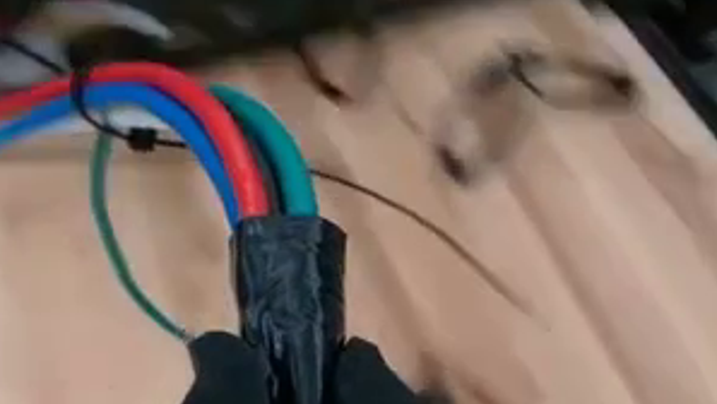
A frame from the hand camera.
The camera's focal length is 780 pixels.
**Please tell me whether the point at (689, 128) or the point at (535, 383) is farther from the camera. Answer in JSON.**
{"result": "point at (689, 128)"}

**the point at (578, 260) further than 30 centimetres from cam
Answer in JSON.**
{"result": true}

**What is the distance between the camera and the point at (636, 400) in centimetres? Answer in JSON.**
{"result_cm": 43.7}

